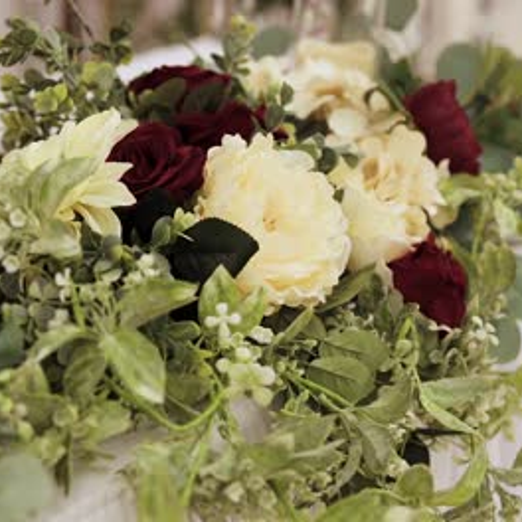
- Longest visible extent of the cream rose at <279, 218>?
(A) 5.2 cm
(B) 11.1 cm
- (B) 11.1 cm
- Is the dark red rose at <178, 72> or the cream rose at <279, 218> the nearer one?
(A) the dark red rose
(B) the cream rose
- (B) the cream rose
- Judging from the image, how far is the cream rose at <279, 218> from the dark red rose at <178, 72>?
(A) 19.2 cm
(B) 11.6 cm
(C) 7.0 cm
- (A) 19.2 cm
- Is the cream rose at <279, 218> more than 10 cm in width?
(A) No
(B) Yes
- (A) No
